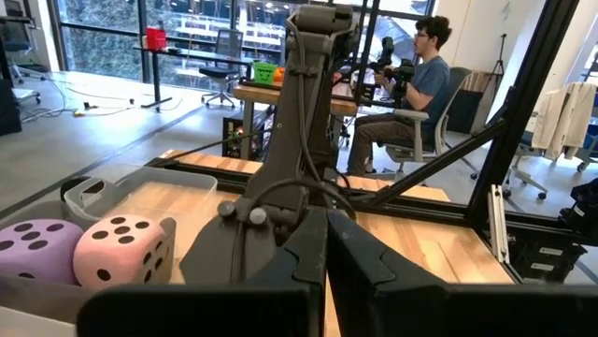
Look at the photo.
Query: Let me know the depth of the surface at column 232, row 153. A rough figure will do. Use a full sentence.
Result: From where the picture was taken, the surface at column 232, row 153 is about 2.5 meters away.
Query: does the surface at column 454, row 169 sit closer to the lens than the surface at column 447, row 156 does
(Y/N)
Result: N
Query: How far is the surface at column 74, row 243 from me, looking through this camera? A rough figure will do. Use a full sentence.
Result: In camera coordinates, the surface at column 74, row 243 has a depth of 0.4 meters.
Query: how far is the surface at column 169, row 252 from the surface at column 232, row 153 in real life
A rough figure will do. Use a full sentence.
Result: The distance of the surface at column 232, row 153 from the surface at column 169, row 252 is about 2.2 meters.
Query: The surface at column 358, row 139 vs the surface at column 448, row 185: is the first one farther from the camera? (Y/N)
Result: N
